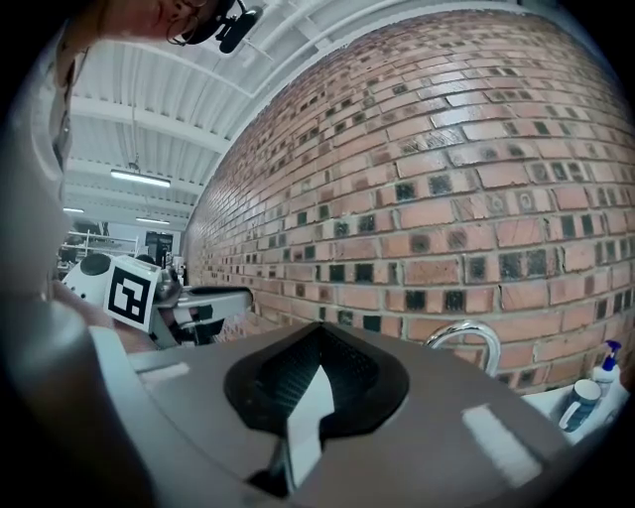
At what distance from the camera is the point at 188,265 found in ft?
9.958

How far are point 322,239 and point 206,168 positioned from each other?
344.1cm

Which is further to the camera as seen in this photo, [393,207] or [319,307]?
[319,307]

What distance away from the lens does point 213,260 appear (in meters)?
1.226

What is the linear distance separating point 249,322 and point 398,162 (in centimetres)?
91.2

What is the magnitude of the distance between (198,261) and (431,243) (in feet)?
8.281

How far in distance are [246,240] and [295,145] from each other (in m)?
0.539

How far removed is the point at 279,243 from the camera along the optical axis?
57.6 cm

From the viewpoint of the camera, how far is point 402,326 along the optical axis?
0.936 ft

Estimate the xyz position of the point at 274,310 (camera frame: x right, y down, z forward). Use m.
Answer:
(-0.181, 0.241, 0.570)

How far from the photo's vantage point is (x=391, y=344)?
0.232 ft

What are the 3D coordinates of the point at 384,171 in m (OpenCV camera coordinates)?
(0.166, -0.202, 0.336)

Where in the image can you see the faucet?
(492, 347)

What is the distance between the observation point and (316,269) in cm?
45.0

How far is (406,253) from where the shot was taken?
0.297 meters

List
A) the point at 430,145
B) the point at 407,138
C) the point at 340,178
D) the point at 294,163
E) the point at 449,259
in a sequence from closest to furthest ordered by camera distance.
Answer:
the point at 449,259 < the point at 430,145 < the point at 407,138 < the point at 340,178 < the point at 294,163

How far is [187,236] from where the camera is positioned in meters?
3.784

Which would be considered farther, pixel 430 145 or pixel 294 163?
pixel 294 163
